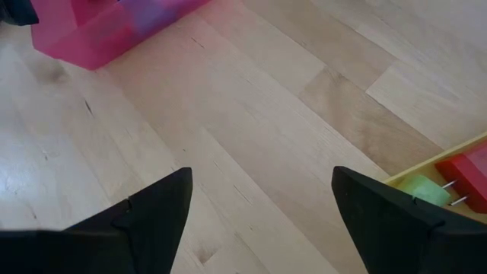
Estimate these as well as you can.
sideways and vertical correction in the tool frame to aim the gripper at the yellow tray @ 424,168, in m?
0.146 right, then 0.044 down
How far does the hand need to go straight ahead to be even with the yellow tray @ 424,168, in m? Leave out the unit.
0.094
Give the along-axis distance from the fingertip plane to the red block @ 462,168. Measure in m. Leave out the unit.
0.067
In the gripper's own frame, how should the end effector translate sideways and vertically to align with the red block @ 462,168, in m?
0.152 right, then 0.030 down
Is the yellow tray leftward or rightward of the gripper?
right
